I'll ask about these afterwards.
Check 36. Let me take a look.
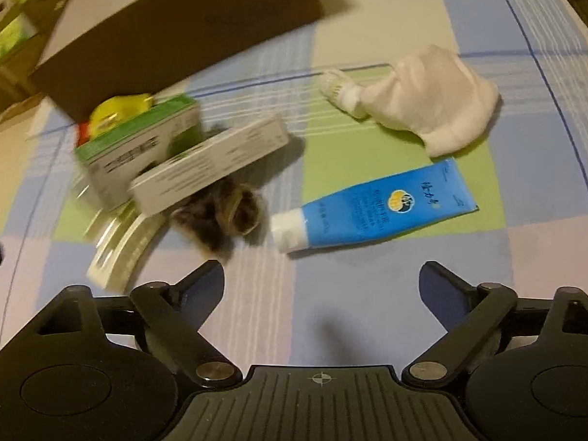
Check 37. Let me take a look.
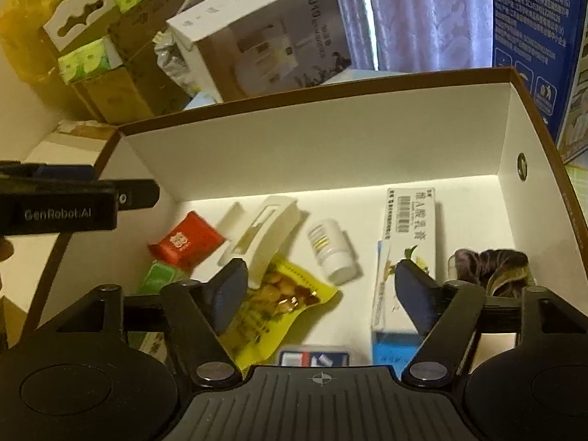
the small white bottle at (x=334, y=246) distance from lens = 277 mm.
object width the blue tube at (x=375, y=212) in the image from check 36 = 42 mm.
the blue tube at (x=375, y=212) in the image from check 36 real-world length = 142 mm.
